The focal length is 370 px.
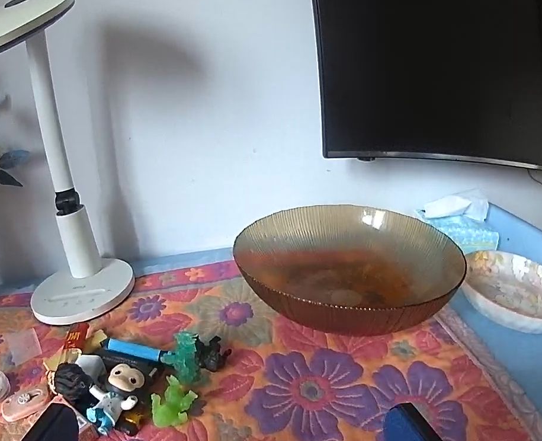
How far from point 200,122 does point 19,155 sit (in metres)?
0.280

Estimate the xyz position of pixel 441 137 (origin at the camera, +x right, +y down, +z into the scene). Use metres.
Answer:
(0.255, -0.134, 0.500)

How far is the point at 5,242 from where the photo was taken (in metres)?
0.511

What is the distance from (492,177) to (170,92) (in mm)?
623

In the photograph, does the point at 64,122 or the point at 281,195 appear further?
the point at 281,195

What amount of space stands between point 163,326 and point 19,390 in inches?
7.08

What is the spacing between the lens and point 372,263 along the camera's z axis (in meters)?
0.498

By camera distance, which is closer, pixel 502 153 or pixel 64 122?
pixel 64 122

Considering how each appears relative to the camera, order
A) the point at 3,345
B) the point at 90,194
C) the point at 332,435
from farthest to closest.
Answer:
the point at 90,194 > the point at 3,345 > the point at 332,435

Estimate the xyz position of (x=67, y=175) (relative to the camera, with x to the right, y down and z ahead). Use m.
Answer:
(-0.268, -0.073, 0.438)

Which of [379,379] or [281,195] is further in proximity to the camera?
[281,195]

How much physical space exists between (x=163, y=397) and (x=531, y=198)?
848 millimetres

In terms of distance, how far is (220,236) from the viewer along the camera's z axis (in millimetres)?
595

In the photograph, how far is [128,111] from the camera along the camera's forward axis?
0.502m

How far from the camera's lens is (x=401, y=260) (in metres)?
0.476

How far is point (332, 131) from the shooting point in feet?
1.542

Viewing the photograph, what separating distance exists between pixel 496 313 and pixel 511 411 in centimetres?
14.0

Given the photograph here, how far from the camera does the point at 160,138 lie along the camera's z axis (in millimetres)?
526

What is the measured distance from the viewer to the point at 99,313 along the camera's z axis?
1.330 ft

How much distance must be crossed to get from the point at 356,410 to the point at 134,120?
478 millimetres

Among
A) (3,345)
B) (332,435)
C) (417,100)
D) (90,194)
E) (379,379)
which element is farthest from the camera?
(90,194)

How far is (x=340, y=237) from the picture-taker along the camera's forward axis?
0.524 m

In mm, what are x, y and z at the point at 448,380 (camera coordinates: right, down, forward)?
(171, 138, 289)
